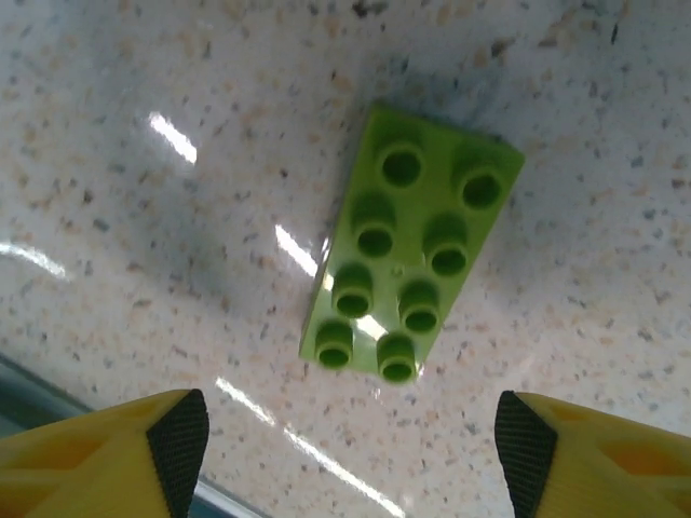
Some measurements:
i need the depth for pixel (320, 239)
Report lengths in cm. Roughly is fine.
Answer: Pixel (320, 239) has a depth from the camera of 10 centimeters.
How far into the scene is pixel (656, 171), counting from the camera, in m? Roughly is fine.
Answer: Seen from the camera, pixel (656, 171) lies at a depth of 0.09 meters.
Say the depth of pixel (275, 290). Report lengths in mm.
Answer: Relative to the camera, pixel (275, 290) sits at a depth of 108 millimeters.
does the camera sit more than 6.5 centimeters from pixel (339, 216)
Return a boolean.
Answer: True
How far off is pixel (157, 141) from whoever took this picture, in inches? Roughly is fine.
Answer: Pixel (157, 141) is at a depth of 4 inches.
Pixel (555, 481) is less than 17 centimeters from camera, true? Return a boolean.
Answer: True
